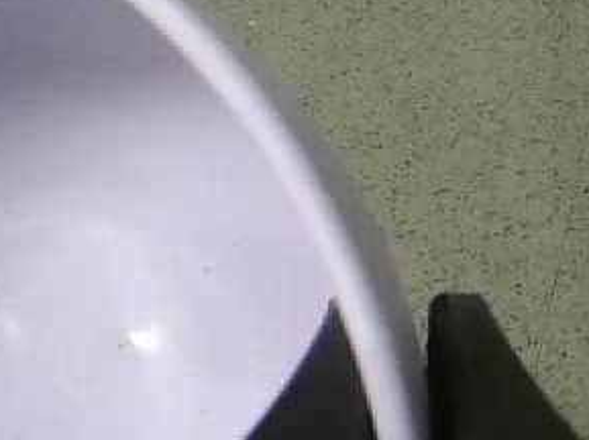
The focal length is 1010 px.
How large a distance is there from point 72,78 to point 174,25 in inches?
2.04

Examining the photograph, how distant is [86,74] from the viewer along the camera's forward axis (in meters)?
0.149

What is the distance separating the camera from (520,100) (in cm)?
57.4

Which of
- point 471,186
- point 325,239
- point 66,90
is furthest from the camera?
point 471,186

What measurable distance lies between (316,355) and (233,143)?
0.048 m

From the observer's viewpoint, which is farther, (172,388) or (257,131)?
(172,388)

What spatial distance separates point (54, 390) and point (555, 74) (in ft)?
1.527

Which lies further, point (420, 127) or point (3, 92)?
point (420, 127)

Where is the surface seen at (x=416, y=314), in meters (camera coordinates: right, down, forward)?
(0.062, 0.048, 0.513)

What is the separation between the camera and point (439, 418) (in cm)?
9.4

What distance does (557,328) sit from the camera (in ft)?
1.596

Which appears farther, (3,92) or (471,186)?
(471,186)

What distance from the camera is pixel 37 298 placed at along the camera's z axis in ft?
0.554

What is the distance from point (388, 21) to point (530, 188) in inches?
6.70

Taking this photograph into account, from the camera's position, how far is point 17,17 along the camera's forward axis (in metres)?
0.145

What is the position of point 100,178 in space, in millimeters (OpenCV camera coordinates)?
(-30, -7, 161)

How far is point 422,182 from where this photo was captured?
0.563 metres

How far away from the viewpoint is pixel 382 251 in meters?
0.103

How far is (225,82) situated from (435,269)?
43.6 centimetres

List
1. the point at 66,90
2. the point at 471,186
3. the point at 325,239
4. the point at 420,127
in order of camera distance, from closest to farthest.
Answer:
the point at 325,239 < the point at 66,90 < the point at 471,186 < the point at 420,127

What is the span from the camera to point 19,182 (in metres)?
0.166

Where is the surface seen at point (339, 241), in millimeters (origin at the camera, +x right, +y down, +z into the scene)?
(4, 2, 98)

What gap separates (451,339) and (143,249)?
7.1 centimetres
